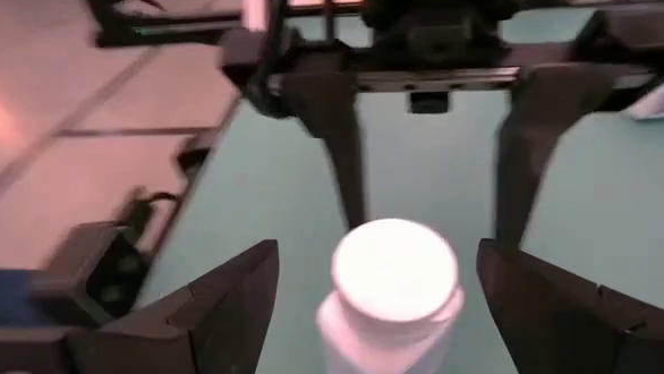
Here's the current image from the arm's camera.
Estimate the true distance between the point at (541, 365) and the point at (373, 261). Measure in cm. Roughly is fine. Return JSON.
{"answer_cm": 5}
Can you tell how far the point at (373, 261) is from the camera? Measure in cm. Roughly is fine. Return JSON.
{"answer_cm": 12}
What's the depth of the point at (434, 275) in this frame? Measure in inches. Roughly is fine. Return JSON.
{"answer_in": 4}
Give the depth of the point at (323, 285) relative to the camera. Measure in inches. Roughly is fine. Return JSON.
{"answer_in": 8}
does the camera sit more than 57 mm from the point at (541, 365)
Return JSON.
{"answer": true}
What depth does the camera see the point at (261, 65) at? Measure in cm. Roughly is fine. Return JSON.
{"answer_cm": 15}
